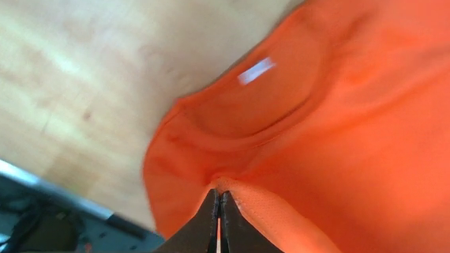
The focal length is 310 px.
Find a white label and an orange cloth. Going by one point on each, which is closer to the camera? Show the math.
White label: pixel (264, 64), depth ≈ 29.0 cm
Orange cloth: pixel (338, 151), depth ≈ 34.3 cm
Compare the depths: 29.0 < 34.3
Answer: white label
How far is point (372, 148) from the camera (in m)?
0.347
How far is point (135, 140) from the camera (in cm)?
30.9
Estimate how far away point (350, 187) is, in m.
0.369
